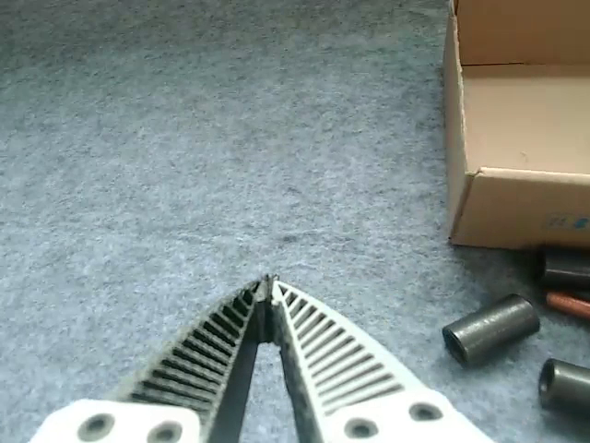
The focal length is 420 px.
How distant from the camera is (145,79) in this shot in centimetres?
33.1

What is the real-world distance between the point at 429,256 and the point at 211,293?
0.361 ft

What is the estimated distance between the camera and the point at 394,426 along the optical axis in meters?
0.072

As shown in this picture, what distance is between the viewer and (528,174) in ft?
0.514

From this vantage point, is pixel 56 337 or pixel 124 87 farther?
pixel 124 87

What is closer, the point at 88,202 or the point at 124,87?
the point at 88,202

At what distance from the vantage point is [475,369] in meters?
0.172

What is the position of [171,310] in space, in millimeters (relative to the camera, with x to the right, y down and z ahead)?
(-62, 44, 209)

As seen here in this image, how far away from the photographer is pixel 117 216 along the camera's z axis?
0.823 ft

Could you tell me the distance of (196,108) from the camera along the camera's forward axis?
30.0 centimetres

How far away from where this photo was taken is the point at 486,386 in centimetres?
16.8

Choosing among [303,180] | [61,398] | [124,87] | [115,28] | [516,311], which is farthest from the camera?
[115,28]

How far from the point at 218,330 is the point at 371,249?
123 mm

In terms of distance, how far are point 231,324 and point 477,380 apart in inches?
4.56

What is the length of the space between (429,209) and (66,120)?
27.0 cm

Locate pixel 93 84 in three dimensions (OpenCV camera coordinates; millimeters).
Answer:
(-164, -111, 339)

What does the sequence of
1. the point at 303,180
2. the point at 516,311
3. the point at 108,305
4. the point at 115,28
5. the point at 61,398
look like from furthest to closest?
the point at 115,28 > the point at 303,180 > the point at 108,305 > the point at 61,398 > the point at 516,311

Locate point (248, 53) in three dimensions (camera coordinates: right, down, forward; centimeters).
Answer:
(-3.7, -13.3, 33.1)

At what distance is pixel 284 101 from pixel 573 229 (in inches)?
7.55

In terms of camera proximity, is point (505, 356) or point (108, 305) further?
point (108, 305)

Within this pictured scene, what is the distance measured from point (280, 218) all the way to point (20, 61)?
1.045 ft

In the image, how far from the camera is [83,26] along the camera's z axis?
1.310ft

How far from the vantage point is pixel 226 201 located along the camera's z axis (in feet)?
0.804
